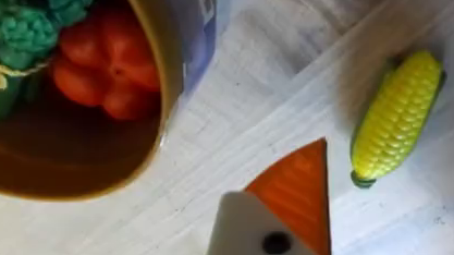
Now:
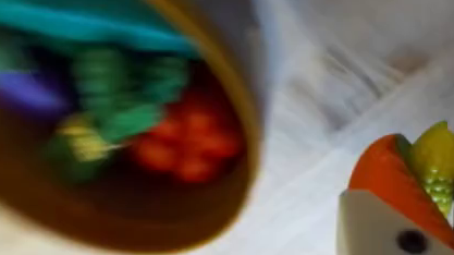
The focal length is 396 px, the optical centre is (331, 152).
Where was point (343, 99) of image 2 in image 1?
[302, 35]
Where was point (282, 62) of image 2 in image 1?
out of view
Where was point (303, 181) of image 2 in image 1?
[264, 129]
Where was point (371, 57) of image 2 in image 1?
out of view
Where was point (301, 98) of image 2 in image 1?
[255, 34]
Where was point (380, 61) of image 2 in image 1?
out of view
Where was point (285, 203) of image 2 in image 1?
[247, 152]
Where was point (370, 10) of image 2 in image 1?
out of view
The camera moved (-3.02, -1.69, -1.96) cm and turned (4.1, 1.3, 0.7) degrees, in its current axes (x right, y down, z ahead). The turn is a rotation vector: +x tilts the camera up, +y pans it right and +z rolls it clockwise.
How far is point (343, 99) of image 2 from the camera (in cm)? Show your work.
Match in image 1: (302, 35)
Lens distortion: small
Without the rotation = (302, 35) rotated by (-4.1, -1.3, -0.7) degrees = (292, 65)
Shift in x = 292 - 343 = -51 px
Pixels from centre = 292 - 331 = -39 px
Depth = (focal length * move right - pixels from centre * move ahead) / shift = (396 * (-3.02) - (-39) * (-1.96)) / (-51) = (-1195.92 - 76.44) / (-51) = -1272.36 / (-51) = 24.9 cm
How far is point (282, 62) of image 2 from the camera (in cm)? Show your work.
Match in image 1: out of view, so can't triangulate
Depth ≈ 24.0 cm
